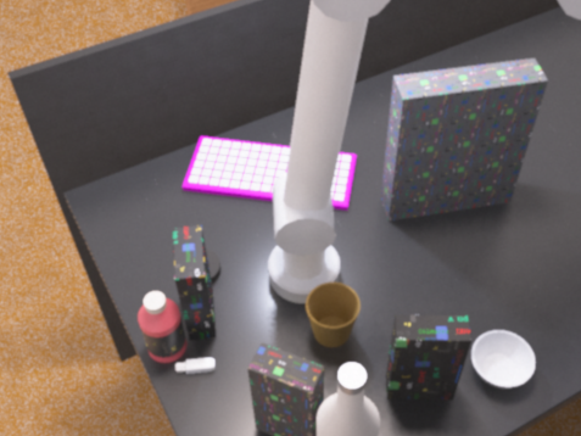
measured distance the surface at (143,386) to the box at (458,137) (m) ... 1.19
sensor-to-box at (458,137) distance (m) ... 1.21
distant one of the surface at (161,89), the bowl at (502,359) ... surface at (161,89)
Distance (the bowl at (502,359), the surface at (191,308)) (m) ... 0.48
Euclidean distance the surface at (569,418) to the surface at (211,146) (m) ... 1.18
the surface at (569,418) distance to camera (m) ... 1.93
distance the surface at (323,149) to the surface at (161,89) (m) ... 0.58
